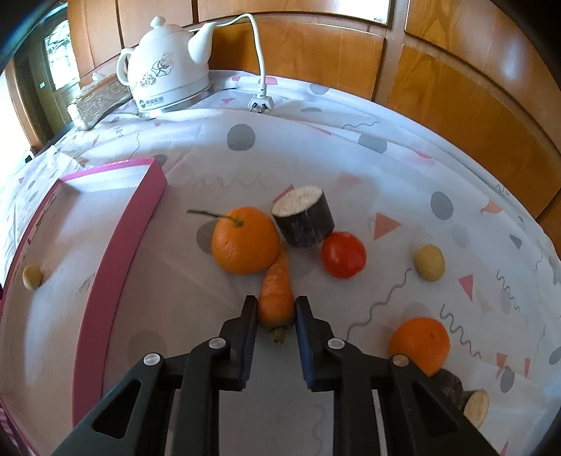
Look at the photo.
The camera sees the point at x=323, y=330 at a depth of 0.087 m.
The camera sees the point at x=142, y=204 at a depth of 0.142 m.
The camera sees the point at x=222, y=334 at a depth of 0.084 m.
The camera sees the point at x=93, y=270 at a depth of 0.129 m.
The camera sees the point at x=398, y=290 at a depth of 0.135 m.
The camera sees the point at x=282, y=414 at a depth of 0.092 m.
